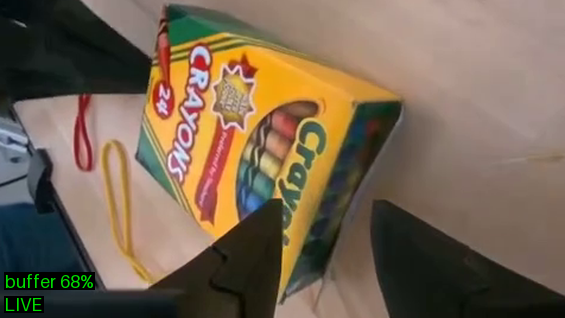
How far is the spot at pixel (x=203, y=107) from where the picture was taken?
135 millimeters

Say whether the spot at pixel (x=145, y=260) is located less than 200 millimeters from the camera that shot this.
no

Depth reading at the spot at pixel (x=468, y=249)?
73 millimeters

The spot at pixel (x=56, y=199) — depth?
339 millimeters

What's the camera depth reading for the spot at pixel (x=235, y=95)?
124 millimeters

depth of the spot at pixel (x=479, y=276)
63 millimeters

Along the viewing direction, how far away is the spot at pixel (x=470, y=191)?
104 millimeters

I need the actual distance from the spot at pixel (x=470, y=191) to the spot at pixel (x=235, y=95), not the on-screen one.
76 millimeters

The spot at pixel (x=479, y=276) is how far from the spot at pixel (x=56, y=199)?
358 millimeters

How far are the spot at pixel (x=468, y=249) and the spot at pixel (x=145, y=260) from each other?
209 millimeters

